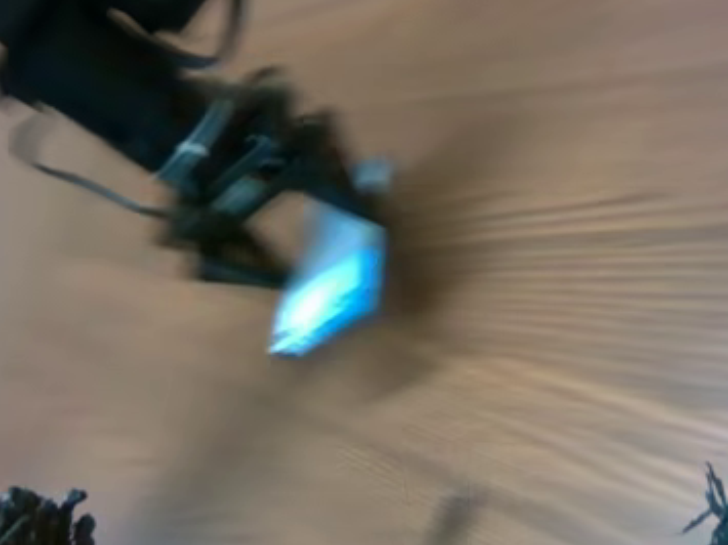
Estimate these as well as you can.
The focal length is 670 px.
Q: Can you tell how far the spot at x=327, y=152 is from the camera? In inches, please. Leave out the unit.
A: 14.0
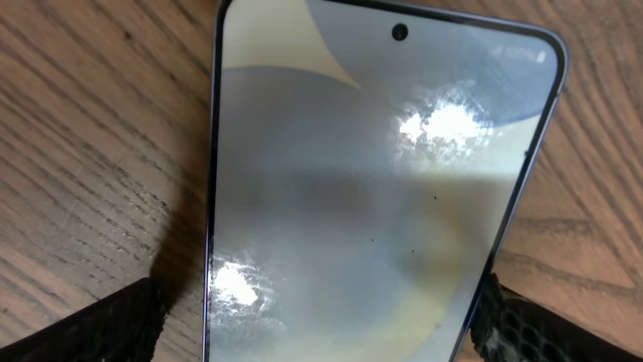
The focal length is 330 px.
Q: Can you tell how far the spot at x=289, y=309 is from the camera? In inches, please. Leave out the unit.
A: 3.9
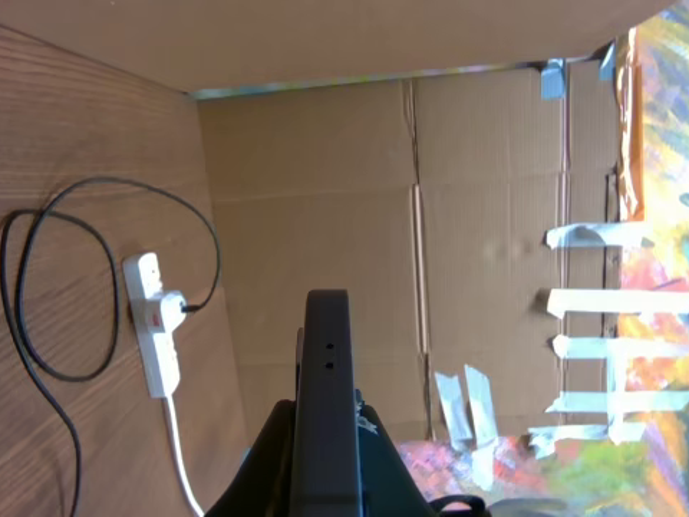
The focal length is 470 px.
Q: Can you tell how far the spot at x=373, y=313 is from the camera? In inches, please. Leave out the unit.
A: 41.0
